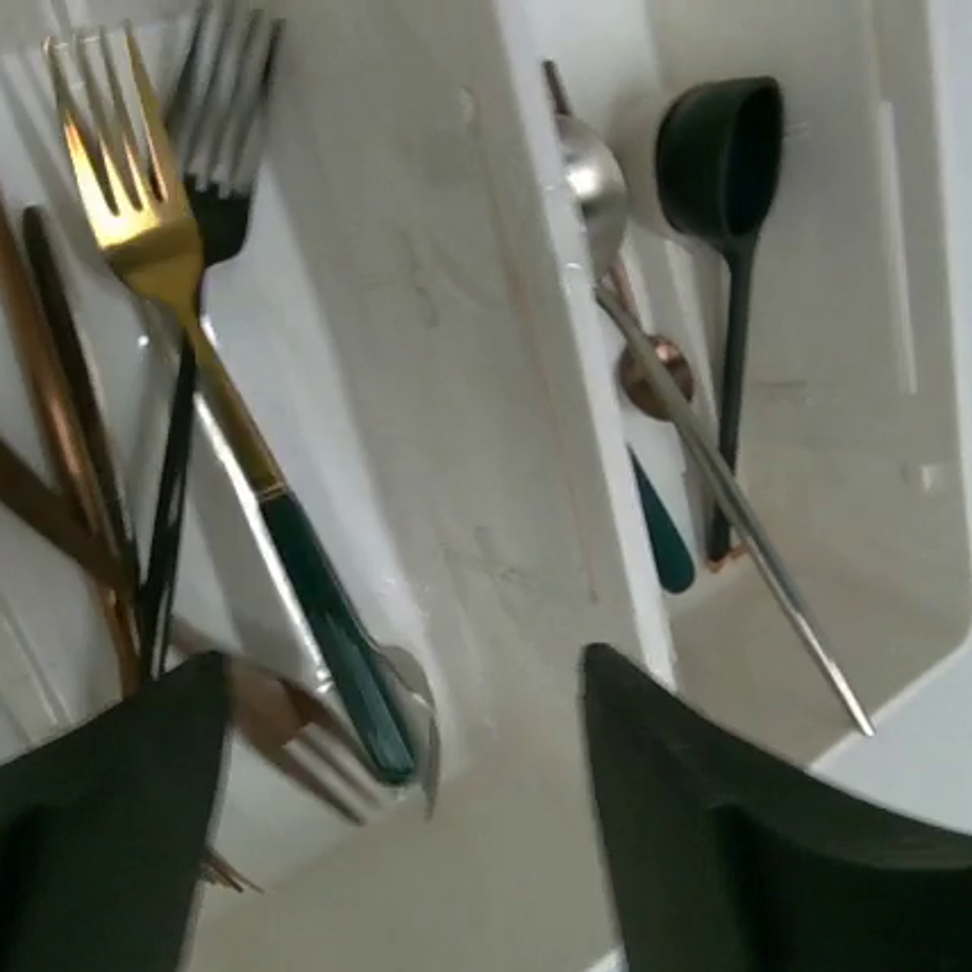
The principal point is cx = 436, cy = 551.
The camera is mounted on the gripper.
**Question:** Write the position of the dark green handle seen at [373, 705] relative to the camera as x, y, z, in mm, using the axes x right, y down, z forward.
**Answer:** (-19, 47, 273)

